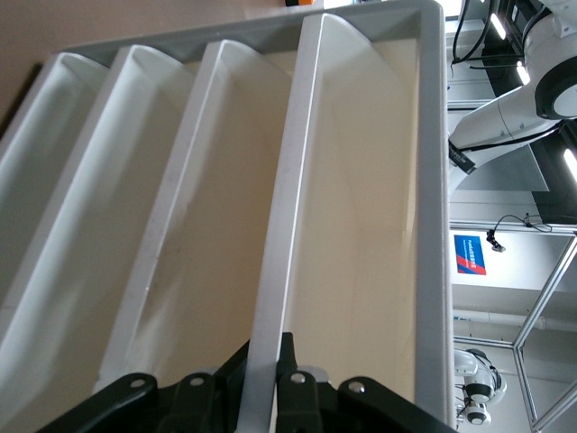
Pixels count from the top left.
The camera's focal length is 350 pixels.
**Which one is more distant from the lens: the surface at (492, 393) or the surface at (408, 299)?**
the surface at (492, 393)

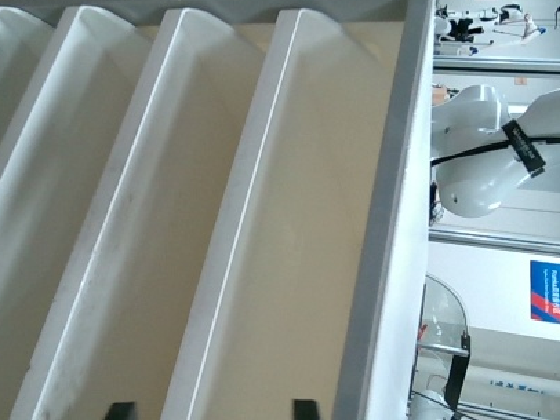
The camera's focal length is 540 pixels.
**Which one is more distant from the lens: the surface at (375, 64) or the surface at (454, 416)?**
the surface at (454, 416)

